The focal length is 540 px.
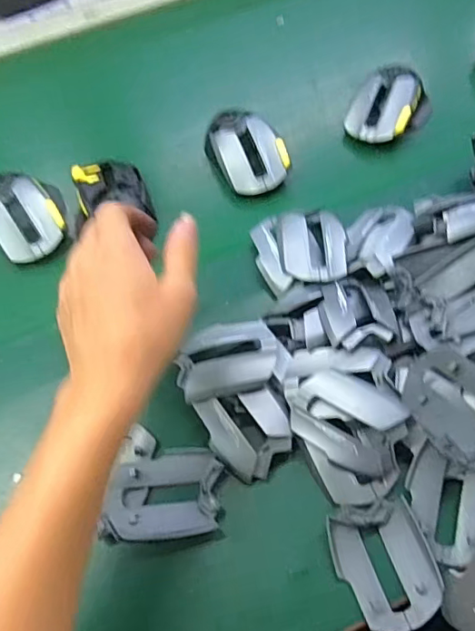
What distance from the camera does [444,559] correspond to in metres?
0.358

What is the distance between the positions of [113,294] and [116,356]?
38 mm

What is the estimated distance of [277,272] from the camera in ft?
1.494

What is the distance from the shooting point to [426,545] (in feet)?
1.168

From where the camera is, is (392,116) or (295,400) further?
(392,116)

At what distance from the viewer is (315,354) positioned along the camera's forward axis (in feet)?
1.339

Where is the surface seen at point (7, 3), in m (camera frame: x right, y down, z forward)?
(-0.289, -0.394, 0.691)

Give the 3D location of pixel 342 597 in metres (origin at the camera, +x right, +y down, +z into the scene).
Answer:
(0.069, 0.184, 0.352)

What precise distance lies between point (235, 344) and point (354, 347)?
90 mm

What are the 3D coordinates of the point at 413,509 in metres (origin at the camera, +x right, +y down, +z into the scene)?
(0.121, 0.133, 0.369)

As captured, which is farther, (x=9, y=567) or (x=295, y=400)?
(x=295, y=400)

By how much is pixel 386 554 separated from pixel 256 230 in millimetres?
279

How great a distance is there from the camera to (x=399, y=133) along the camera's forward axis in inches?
20.85

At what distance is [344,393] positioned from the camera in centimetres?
38.3

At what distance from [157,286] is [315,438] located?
0.528 ft

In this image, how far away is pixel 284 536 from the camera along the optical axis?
1.218ft

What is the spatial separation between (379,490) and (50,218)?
14.14 inches

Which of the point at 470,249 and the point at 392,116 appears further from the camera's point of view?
the point at 392,116

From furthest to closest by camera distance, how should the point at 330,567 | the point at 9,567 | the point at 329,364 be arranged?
the point at 329,364 → the point at 330,567 → the point at 9,567

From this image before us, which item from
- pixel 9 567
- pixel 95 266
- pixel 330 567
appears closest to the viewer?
pixel 9 567

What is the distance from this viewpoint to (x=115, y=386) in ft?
0.956

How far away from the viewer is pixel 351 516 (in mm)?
366

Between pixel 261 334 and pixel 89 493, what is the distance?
182 mm
